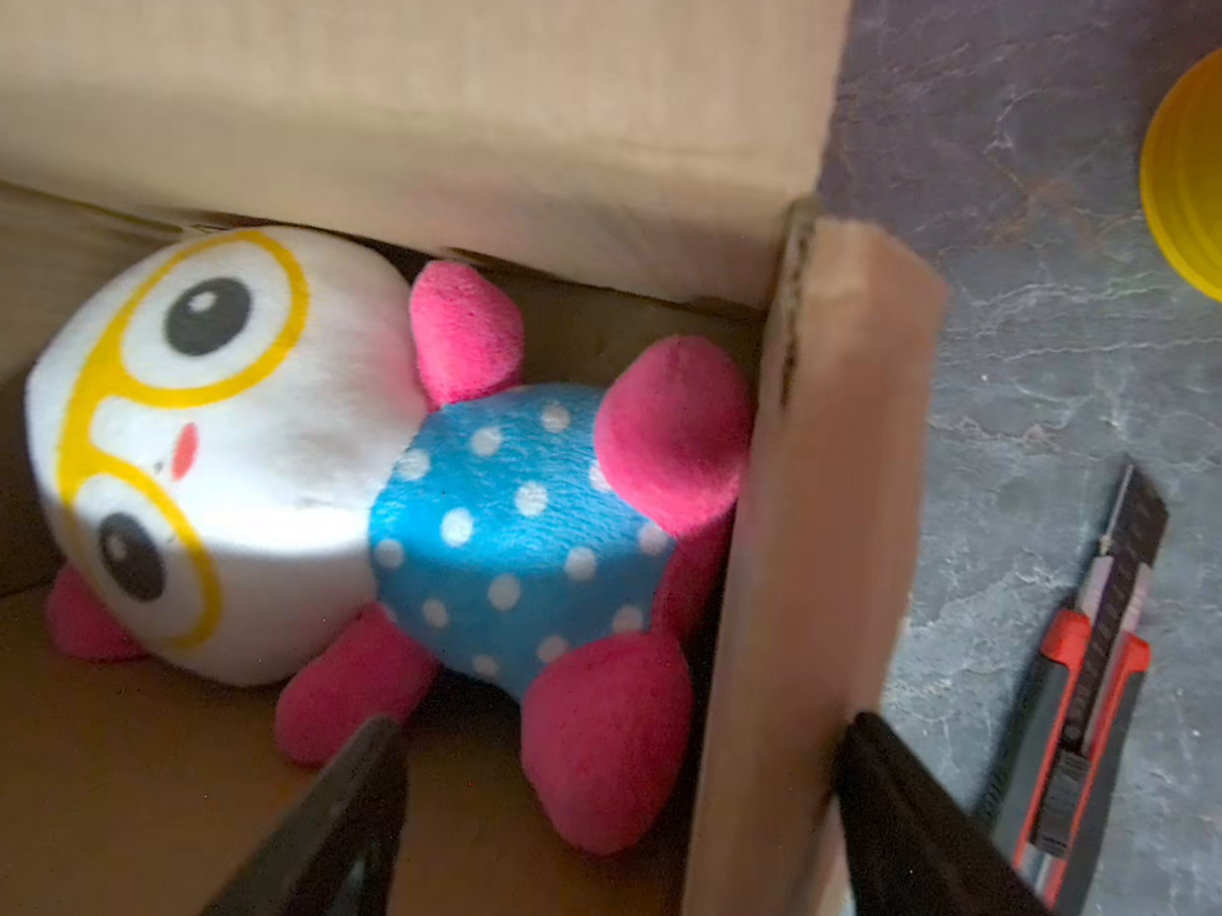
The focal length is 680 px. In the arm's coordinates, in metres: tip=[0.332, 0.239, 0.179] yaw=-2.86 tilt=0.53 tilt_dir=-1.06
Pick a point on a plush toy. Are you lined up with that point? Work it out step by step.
Plush toy: pixel (240, 454)
Spot straight below the gripper: (641, 608)
Offset right in the picture ≈ -0.094 m
Offset up in the picture ≈ 0.035 m
Picture right, in the arm's axes = (cos(yaw), sin(yaw)) = (cos(-2.86), sin(-2.86)) = (-0.961, -0.278)
Picture up, in the arm's axes = (-sin(yaw), cos(yaw)) = (0.278, -0.961)
Move = offset right × picture right + offset up × picture up = -0.094 × (-0.961, -0.278) + 0.035 × (0.278, -0.961) = (0.100, -0.008) m
New position = tip + move = (0.332, 0.239) + (0.100, -0.008) = (0.432, 0.231) m
Distance to move = √(0.100² + (-0.008)²) = 0.100 m
Lined up (within 0.02 m)? 0.100 ≥ 0.02, so no
